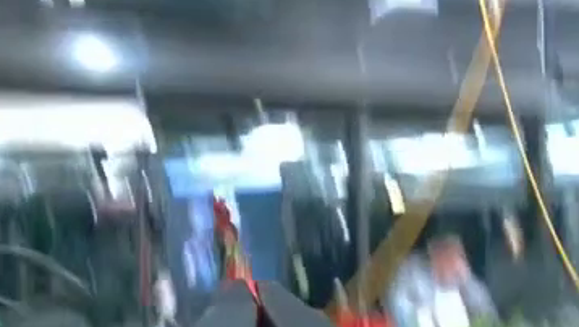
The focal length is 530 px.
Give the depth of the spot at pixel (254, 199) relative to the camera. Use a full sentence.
From the viewpoint of this photo, the spot at pixel (254, 199) is 101cm away.
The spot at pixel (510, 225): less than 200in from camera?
Yep.
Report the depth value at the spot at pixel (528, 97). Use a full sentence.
Along the camera's viewing axis, the spot at pixel (528, 97) is 397cm out.
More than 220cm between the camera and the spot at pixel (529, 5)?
Yep.
